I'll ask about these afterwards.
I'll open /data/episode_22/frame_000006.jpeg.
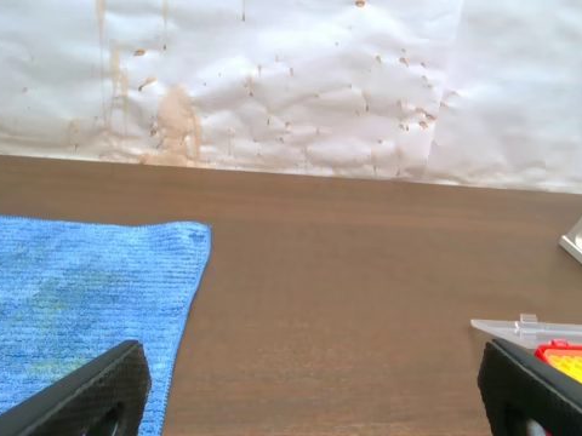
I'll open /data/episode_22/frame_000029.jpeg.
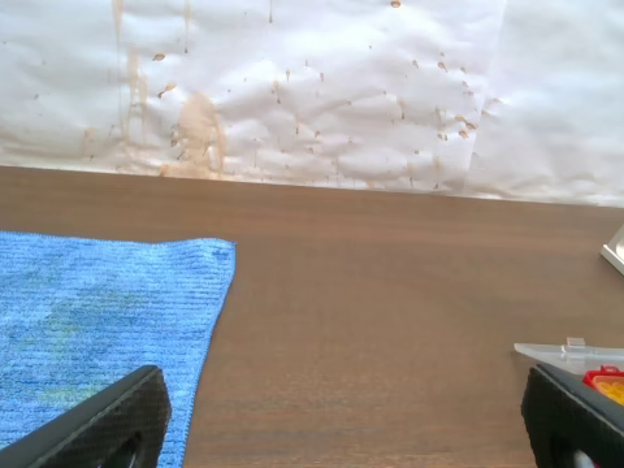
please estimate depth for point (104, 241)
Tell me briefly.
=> 44.7 centimeters.
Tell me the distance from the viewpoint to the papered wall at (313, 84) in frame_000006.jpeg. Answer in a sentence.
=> The camera is 56.3 centimeters from the papered wall at (313, 84) in frame_000006.jpeg.
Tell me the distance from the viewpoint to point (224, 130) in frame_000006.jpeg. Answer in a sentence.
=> The camera is 58.8 centimeters from point (224, 130) in frame_000006.jpeg.
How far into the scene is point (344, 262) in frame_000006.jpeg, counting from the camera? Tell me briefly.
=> Somewhere near 42.7 centimeters.
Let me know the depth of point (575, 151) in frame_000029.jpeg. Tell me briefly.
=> Maybe 61.0 centimeters.
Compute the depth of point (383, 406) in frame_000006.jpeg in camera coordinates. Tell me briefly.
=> Around 28.0 centimeters.
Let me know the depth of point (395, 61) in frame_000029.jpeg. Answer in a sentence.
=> The camera is 54.7 centimeters from point (395, 61) in frame_000029.jpeg.
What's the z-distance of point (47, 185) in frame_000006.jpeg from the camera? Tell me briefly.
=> Roughly 51.2 centimeters from the viewpoint.
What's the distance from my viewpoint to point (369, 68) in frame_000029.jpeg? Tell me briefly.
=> Approximately 55.0 centimeters.
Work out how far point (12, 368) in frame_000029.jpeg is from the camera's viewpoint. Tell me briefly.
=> Roughly 30.1 centimeters from the viewpoint.
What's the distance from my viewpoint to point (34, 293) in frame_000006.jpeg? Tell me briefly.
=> 34.3 centimeters or so.
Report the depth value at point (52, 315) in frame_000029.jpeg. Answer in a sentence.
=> It's 34.9 centimeters away.
